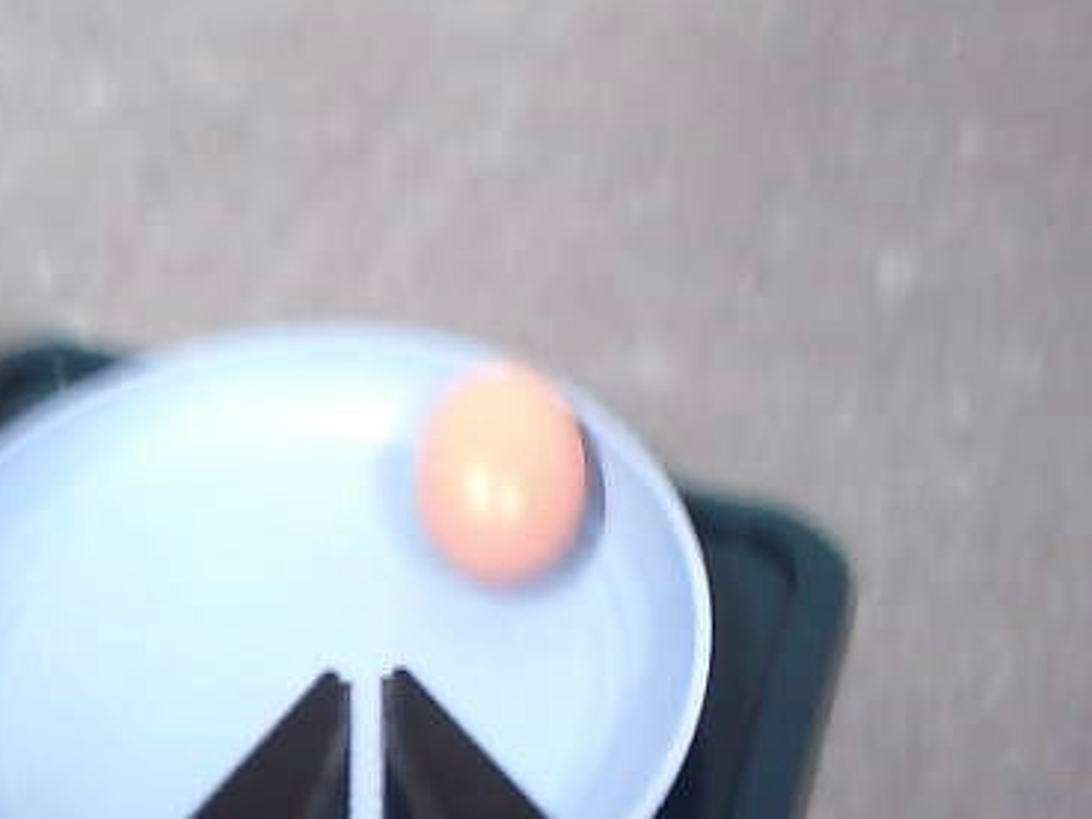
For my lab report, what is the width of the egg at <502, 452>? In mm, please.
42 millimetres
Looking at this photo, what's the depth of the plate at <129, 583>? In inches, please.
13.9 inches
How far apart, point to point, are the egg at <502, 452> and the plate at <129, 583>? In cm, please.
10.6 centimetres
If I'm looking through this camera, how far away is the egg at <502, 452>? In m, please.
0.326 metres
